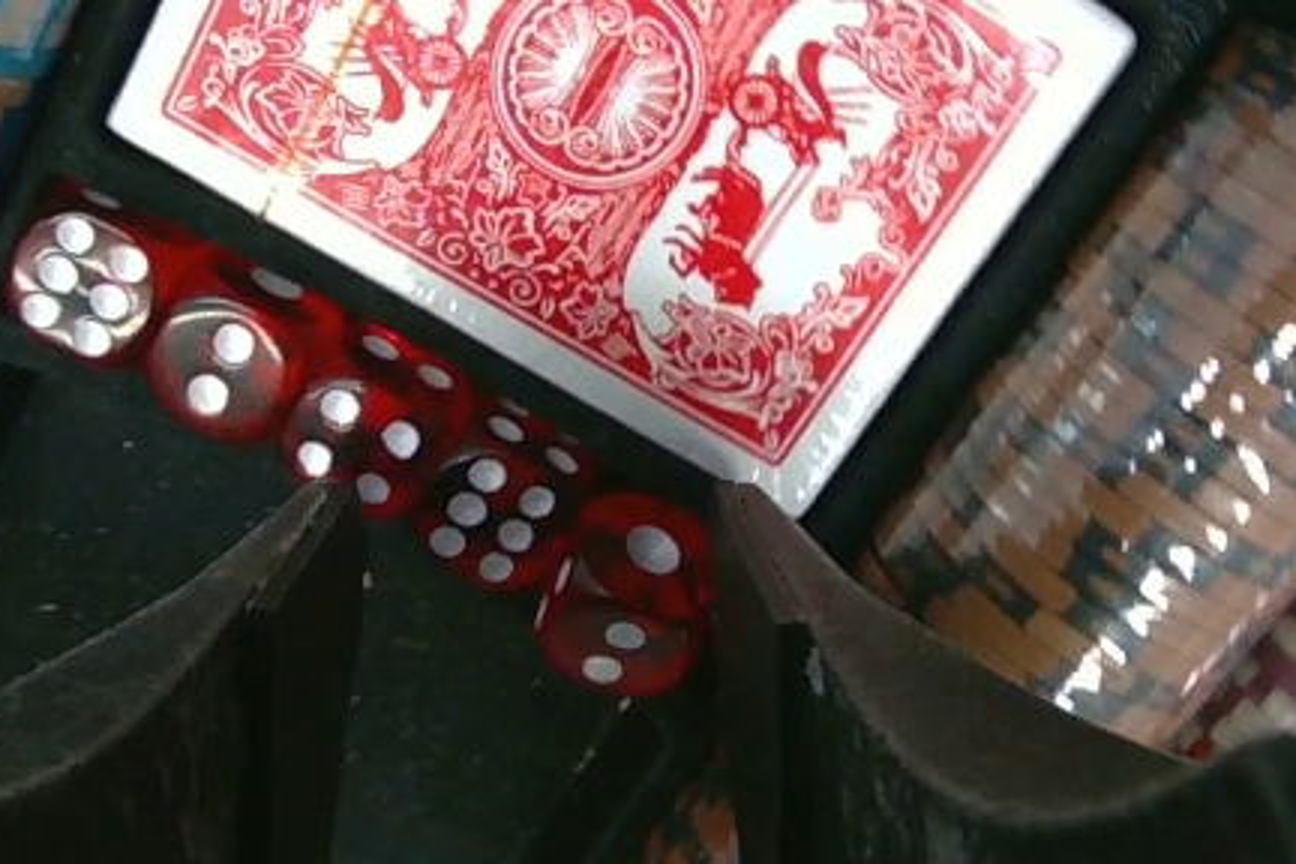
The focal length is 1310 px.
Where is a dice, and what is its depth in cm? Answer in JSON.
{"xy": [247, 334], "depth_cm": 14.7}
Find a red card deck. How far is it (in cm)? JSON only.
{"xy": [583, 52], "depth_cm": 13.7}
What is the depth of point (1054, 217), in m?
0.138
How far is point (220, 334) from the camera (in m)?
0.147
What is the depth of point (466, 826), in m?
0.189
